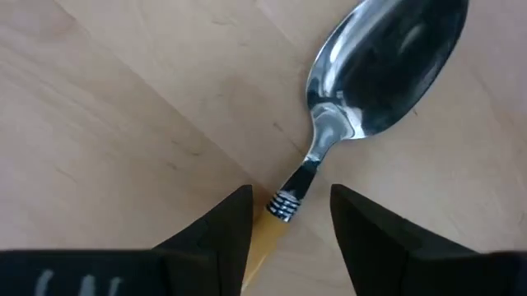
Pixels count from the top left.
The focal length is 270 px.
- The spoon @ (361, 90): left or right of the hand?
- right
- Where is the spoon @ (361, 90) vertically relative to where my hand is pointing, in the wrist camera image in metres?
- up 0.041 m
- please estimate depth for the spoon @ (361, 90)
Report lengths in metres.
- about 0.098 m
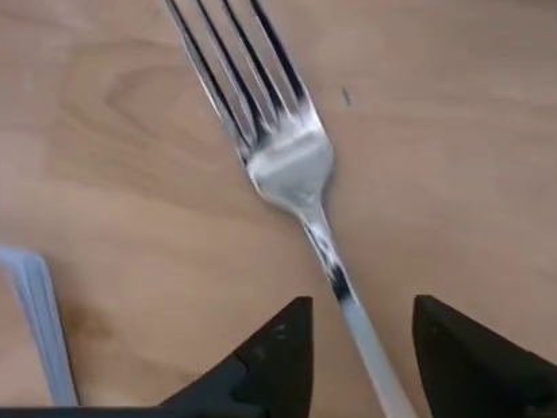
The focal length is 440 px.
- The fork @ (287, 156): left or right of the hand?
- left
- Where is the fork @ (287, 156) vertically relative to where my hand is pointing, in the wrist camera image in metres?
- up 0.036 m
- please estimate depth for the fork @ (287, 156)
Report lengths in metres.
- about 0.122 m
